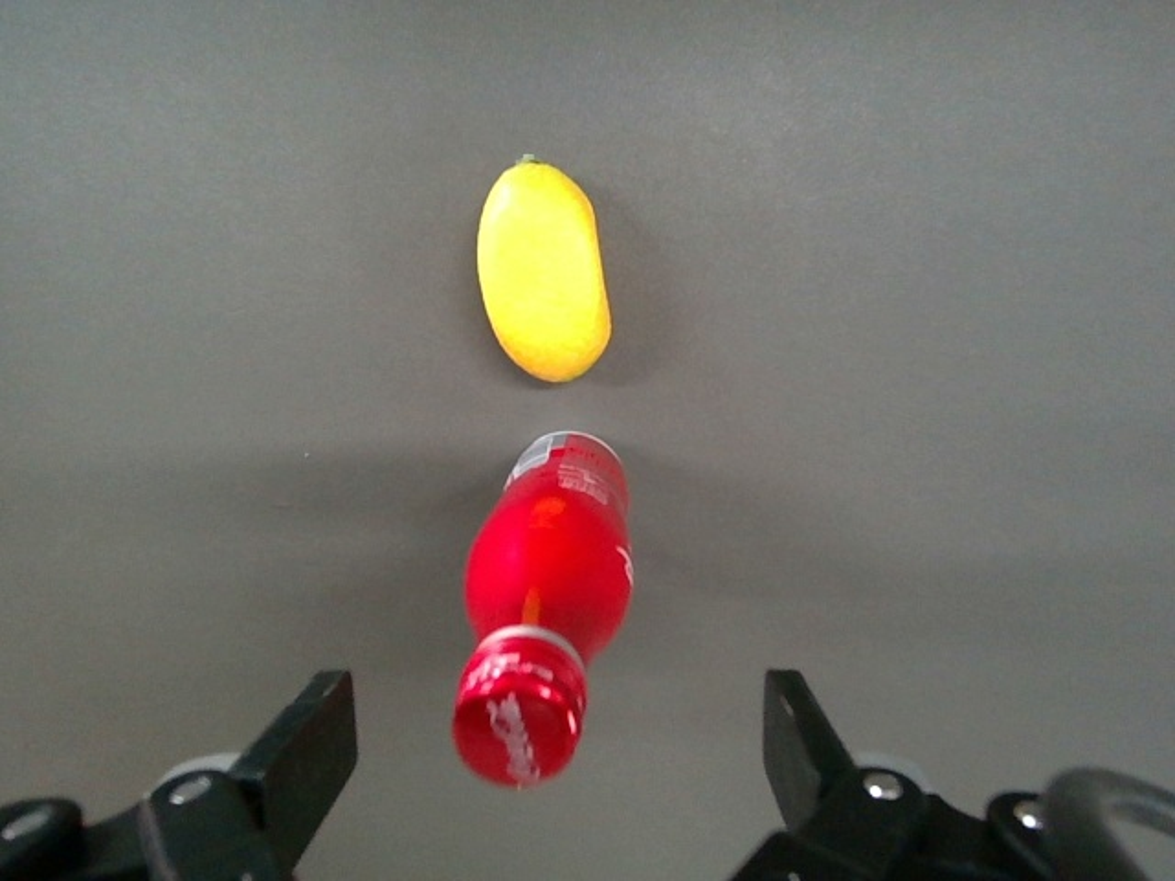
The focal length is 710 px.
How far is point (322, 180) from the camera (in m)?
0.294
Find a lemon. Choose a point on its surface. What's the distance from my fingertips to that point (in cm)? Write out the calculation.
Where the fingertips would meet: at (551, 684), depth ≈ 15.5 cm
Lemon: at (542, 270), depth ≈ 25.8 cm
Forward = object depth − fingertip depth = 25.8 − 15.5 = 10.3 cm
Right of the fingertips ≈ -1.0 cm
Down from the fingertips ≈ -11.6 cm
Straight-line distance = √(forward² + right² + down²) = √(10.3² + (-1.0)² + (-11.6)²) = 15.5 cm
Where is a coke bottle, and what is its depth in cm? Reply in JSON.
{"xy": [546, 588], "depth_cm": 18.4}
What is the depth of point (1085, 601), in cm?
33.0
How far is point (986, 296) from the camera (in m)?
0.303
